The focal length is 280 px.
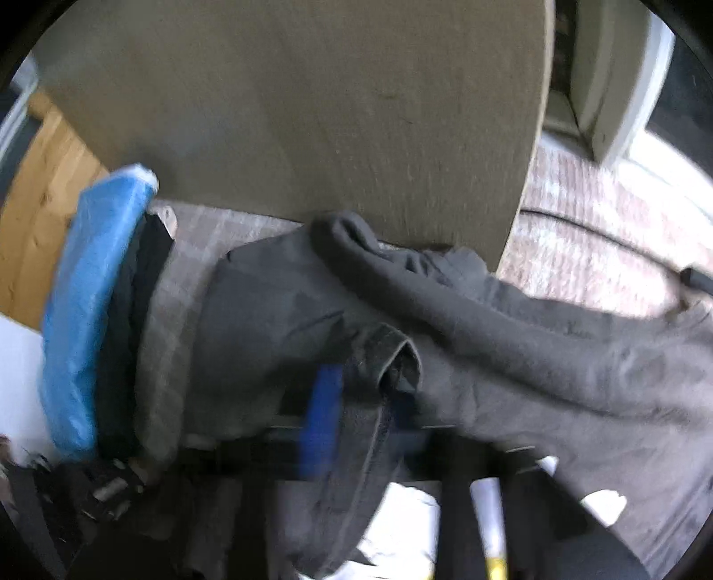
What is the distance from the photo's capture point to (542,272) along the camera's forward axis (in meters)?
0.136

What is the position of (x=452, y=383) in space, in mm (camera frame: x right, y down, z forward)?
(45, 42, 120)

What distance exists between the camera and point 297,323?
153 mm

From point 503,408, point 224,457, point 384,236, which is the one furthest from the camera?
point 384,236

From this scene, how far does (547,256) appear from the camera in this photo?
0.136 m

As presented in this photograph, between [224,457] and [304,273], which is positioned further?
[304,273]

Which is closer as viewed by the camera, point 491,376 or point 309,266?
point 491,376

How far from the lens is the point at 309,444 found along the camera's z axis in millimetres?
69

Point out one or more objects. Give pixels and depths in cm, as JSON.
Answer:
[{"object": "hem", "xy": [391, 353], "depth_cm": 12.1}]

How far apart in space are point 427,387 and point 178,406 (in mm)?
187

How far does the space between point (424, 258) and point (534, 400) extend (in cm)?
9.4

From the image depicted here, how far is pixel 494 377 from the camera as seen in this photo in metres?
0.115

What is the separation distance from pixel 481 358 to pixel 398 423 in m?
0.061

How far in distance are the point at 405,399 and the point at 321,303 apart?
0.079 metres

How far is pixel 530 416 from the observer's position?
0.349ft

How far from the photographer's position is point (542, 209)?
0.141 metres

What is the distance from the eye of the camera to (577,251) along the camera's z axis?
12.8 cm

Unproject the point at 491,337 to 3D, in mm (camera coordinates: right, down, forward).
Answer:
(61, 20, 113)
